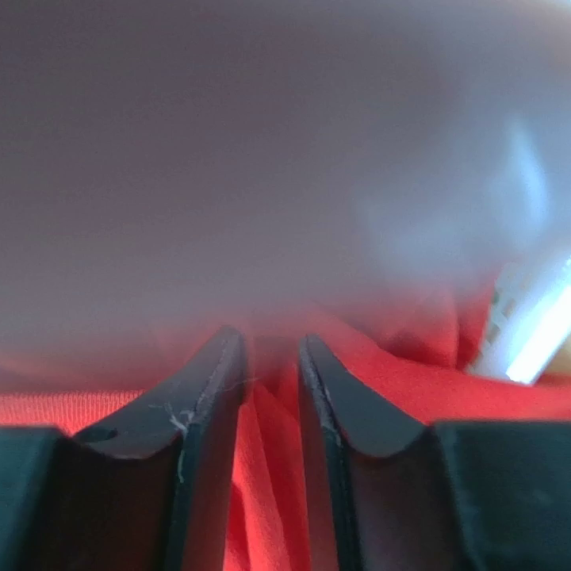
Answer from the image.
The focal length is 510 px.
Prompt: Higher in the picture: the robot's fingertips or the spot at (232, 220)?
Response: the spot at (232, 220)

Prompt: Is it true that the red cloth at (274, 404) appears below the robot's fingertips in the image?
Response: yes

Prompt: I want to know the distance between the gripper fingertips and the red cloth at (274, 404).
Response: 1.9 centimetres

